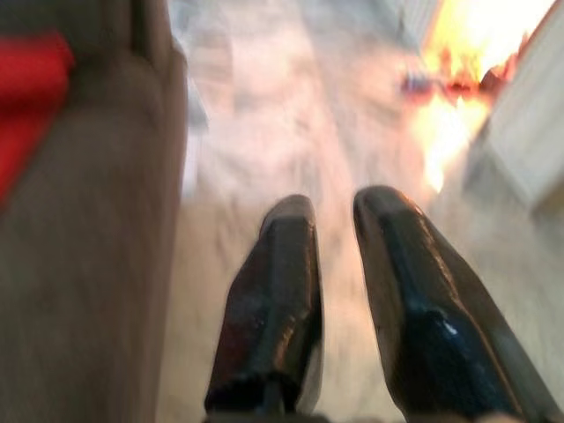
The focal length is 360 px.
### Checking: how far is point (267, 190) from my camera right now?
Roughly 112.3 cm.

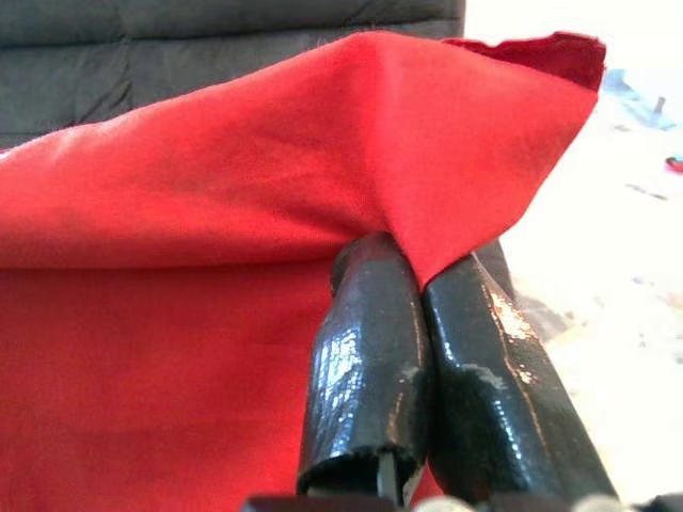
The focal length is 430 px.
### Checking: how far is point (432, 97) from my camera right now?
Roughly 7.8 cm.

